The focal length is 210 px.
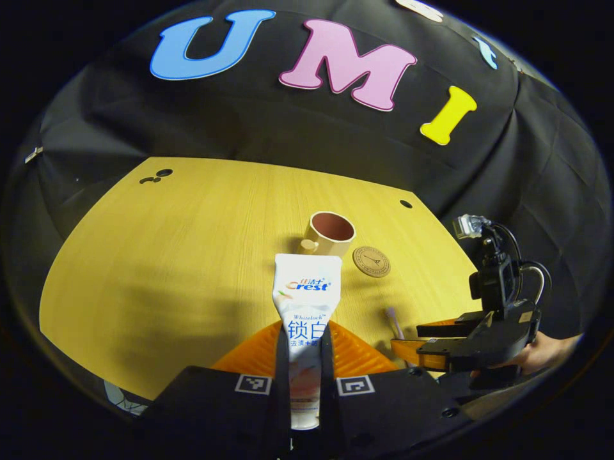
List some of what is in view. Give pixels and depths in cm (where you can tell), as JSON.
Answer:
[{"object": "wooden table", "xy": [167, 256], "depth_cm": 29.0}, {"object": "round cork coaster", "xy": [371, 260], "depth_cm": 41.2}, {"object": "beige cup", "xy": [328, 235]}, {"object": "white toothpaste tube", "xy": [306, 300], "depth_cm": 12.5}]

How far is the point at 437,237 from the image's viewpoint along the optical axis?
22.92 inches

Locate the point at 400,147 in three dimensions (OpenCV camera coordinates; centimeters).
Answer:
(33.2, -33.6, 62.0)

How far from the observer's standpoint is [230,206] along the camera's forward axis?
441 millimetres

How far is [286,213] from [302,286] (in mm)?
357

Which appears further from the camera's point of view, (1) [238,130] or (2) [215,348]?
(1) [238,130]

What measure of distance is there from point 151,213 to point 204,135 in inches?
13.43

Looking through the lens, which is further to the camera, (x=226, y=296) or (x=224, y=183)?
(x=224, y=183)

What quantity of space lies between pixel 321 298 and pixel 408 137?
0.706 metres

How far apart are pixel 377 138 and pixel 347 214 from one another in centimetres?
33.6

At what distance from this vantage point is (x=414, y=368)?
6.4 cm

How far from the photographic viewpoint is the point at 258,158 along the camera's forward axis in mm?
626

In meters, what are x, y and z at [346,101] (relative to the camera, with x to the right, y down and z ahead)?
(0.116, -0.431, 0.486)

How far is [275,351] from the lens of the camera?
0.314 ft

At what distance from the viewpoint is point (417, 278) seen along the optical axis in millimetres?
406

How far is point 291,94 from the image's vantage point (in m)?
0.456

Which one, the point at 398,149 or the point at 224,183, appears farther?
the point at 398,149

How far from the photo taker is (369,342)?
0.265 m
